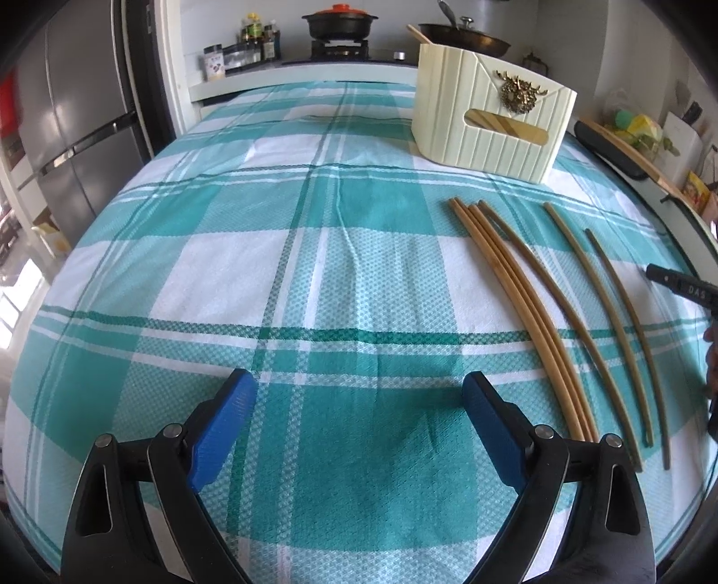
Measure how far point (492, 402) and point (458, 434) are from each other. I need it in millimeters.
27
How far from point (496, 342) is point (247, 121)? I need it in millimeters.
443
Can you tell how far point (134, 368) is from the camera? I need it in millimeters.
112
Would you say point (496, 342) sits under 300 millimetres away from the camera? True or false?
true
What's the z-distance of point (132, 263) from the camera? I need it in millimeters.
159
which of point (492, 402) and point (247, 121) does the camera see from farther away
point (247, 121)
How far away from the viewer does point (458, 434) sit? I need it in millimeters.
102
